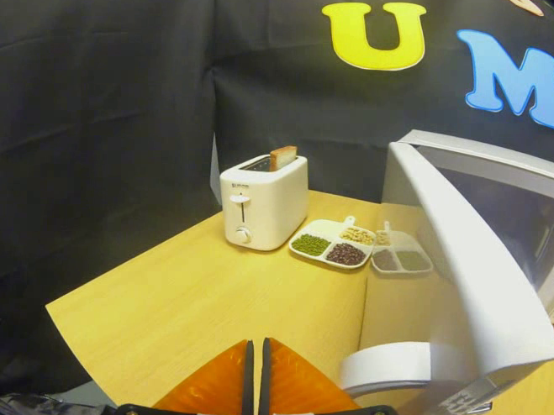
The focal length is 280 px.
Report the depth value at the toaster at (264, 203). Use a full sentence.
Answer:
Along the camera's viewing axis, the toaster at (264, 203) is 0.484 meters out.
Please tell me the depth of the wooden table at (188, 300) as seen from the camera. Use a full sentence.
Answer:
From the lens, the wooden table at (188, 300) is about 0.386 meters away.
Please give distance of point (114, 351) from the toaster at (264, 203). Use a full sentence.
Answer:
distance from point (114, 351) to the toaster at (264, 203) is roughly 0.365 meters
Could you estimate how far point (471, 119) is from the camera? Use a full sentence.
Answer:
From the viewpoint of this photo, point (471, 119) is 0.579 meters away.
depth check: point (364, 151) vs point (114, 351), which is farther
Use a full sentence.
Answer:
Of point (364, 151) and point (114, 351), the one sitting further away is point (364, 151).
